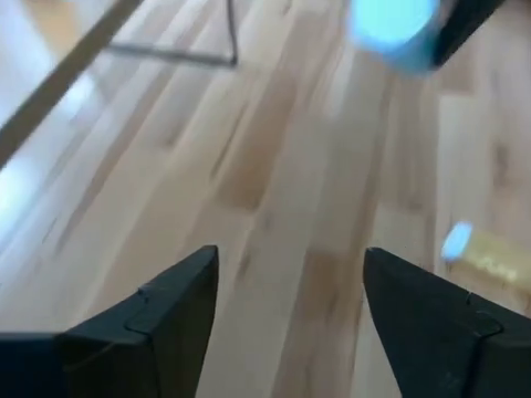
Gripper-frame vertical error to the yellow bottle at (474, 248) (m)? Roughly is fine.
0.06 m down.
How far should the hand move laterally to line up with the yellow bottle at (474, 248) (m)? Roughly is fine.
0.14 m right.
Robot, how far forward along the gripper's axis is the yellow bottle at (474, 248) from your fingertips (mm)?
131 mm.
